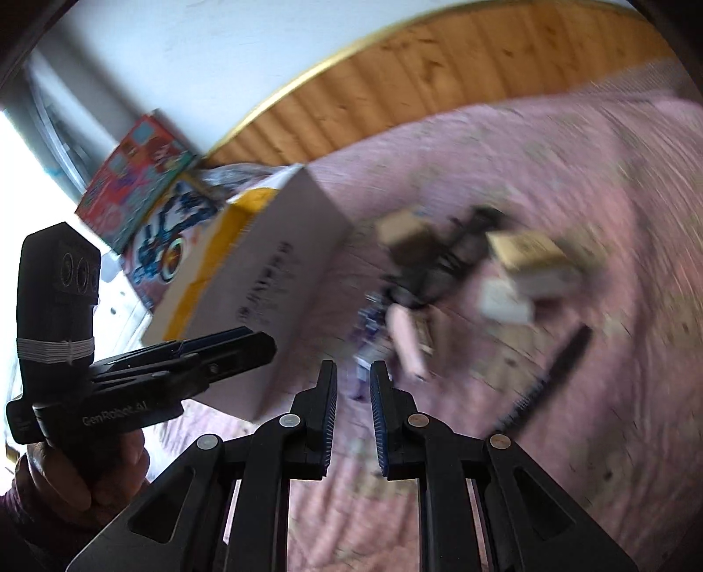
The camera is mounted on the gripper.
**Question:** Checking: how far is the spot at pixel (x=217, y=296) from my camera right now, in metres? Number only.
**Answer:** 0.239

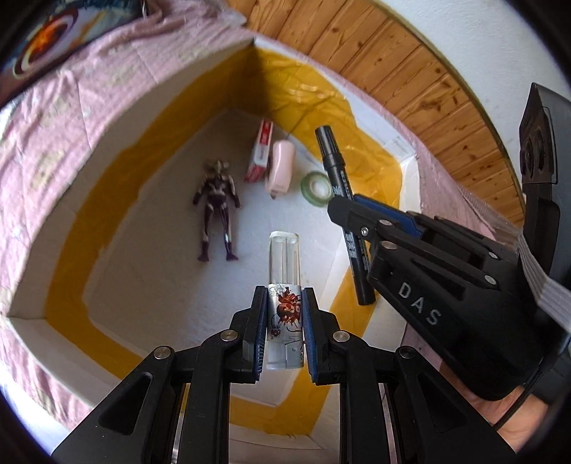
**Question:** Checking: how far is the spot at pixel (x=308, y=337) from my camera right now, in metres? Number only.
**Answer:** 0.084

